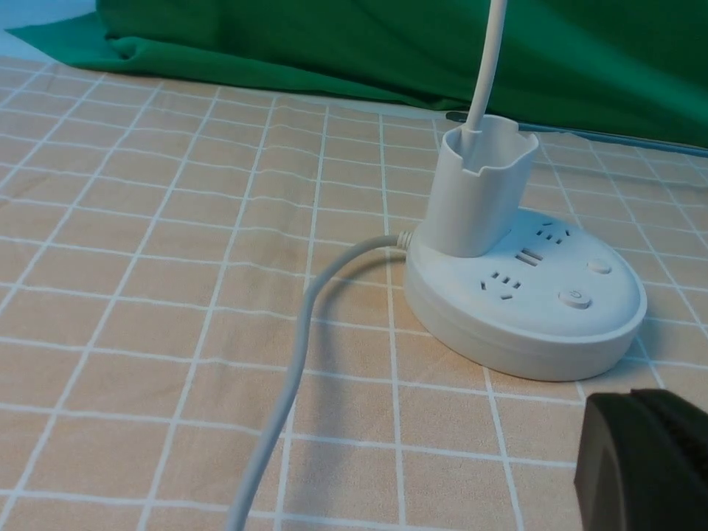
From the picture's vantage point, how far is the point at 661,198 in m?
0.540

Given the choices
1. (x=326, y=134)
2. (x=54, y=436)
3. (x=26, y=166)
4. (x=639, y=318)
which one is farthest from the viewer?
(x=326, y=134)

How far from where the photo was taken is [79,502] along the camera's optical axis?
0.252m

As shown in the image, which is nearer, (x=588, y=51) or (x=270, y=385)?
(x=270, y=385)

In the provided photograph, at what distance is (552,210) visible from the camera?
496mm

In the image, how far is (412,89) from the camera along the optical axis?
24.90 inches

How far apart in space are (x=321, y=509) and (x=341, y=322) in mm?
115

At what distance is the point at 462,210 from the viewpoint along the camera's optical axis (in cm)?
35.2

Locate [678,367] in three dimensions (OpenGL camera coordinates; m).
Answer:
(0.179, -0.057, -0.363)

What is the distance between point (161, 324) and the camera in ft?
1.104

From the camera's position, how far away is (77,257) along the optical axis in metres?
0.372

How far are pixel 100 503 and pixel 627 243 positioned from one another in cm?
37.7

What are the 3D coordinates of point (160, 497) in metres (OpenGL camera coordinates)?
(-0.074, -0.089, -0.258)

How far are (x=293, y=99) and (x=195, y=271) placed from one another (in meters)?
0.275

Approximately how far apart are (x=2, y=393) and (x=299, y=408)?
0.125 metres

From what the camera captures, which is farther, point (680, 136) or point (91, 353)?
point (680, 136)

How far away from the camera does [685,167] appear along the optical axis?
60.1cm

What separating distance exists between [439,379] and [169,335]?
136 millimetres

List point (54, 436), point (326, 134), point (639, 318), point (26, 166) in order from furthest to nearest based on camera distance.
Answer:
point (326, 134), point (26, 166), point (639, 318), point (54, 436)

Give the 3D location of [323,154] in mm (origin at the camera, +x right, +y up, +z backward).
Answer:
(-24, 86, -520)

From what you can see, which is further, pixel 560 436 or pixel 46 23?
pixel 46 23

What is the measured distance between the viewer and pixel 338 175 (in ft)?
1.626

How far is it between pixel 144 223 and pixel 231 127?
6.13 inches
